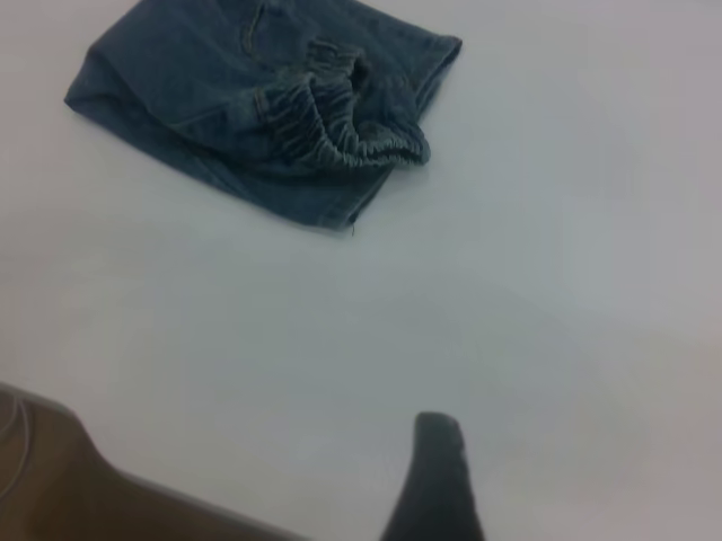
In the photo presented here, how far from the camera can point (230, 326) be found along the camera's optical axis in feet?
1.530

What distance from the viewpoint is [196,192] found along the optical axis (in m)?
0.529

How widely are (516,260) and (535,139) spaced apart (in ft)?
0.409

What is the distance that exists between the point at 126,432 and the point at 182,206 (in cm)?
17.7

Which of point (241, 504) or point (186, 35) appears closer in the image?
point (241, 504)

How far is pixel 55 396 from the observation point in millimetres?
439

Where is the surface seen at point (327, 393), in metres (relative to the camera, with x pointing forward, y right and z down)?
(0.440, -0.018, 0.076)

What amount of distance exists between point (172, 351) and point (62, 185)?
0.176 meters

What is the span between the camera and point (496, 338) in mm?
462

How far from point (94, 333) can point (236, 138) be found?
0.171 m

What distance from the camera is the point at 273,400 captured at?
0.437m

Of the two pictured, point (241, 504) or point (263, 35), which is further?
point (263, 35)

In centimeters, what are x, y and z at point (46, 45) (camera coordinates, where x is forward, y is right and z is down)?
(62.1, -27.6, -20.8)

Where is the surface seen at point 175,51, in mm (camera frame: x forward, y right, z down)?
(552, -143, -180)

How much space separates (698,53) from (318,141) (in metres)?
0.379

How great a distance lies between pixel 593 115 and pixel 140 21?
383 millimetres

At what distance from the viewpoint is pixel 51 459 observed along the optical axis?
1.362ft

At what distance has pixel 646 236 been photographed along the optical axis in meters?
0.510

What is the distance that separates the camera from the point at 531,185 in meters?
0.537

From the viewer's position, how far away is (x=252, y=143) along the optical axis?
0.504 metres

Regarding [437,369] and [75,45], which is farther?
[75,45]
